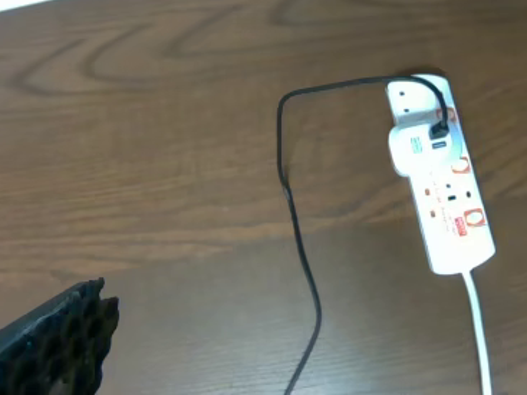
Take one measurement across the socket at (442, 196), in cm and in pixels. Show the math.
True span ≈ 19.7 cm
Opposite edges: (410, 82), (464, 272)
Span in pixels = √((464 − 410)² + (272 − 82)²) = 198 px
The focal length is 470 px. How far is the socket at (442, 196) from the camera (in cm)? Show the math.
Distance = focal length × true span ÷ span in pixels = 470 × 19.7 ÷ 198 = 46.8 cm
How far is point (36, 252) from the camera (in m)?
0.518
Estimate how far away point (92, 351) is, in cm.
9.3
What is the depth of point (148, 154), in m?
0.532
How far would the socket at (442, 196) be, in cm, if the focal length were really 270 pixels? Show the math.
Distance = focal length × true span ÷ span in pixels = 270 × 19.7 ÷ 198 = 26.9 cm
